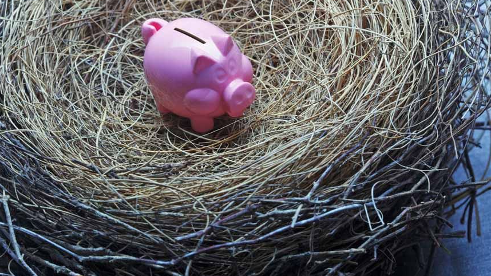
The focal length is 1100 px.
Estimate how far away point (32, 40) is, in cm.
42.6
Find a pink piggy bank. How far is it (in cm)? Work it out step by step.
Position in the image: (195, 71)
Opposite edges: (143, 24), (242, 112)
Size in pixels = √((242 - 143)² + (112 - 24)²) = 132 px
Physical size ≈ 4.8 cm
Distance = focal length × physical size / size in pixels = 1100 × 4.8 / 132 = 40.0 cm
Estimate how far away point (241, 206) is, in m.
0.368
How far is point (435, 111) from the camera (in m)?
0.383
